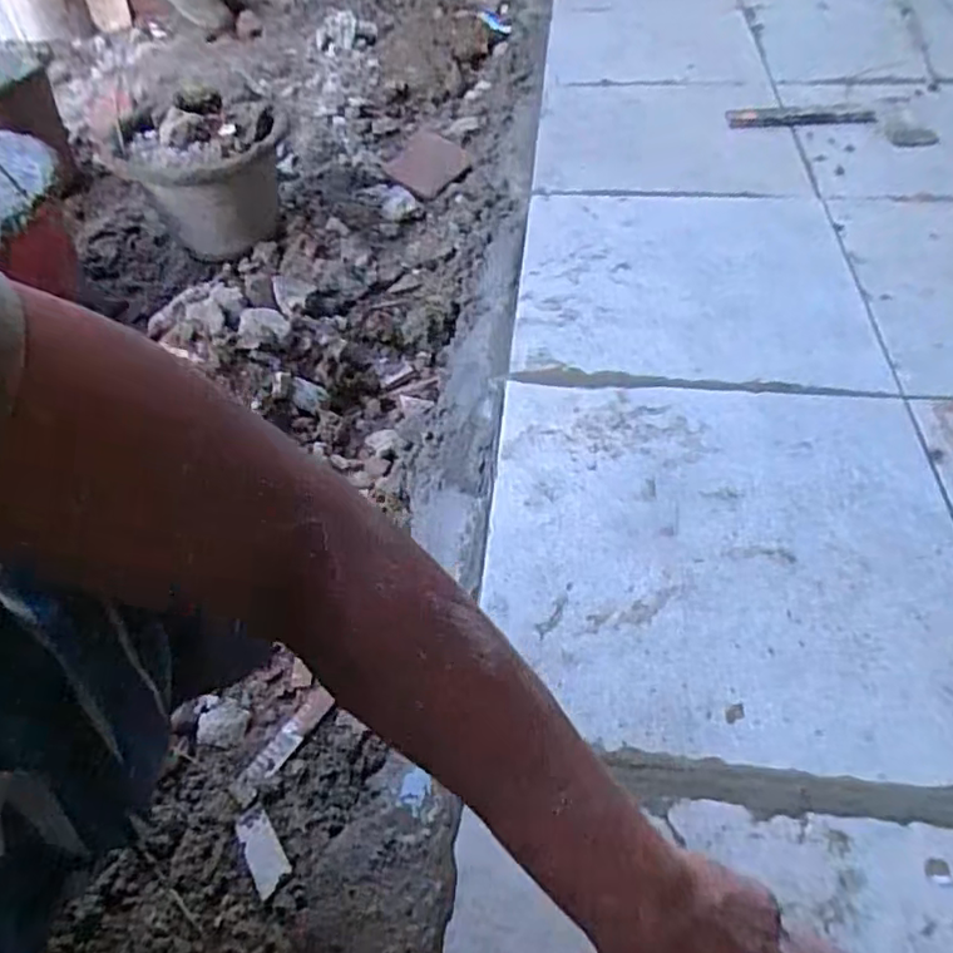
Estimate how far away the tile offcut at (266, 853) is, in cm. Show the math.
Edges: (246, 812), (276, 889)
True size ≈ 6.3 cm
Apparent size = √((276 - 246)² + (889 - 812)²) = 83 px
Focal length ≈ 700 px
Depth = focal length × true size / apparent size = 700 × 6.3 / 83 = 53.1 cm
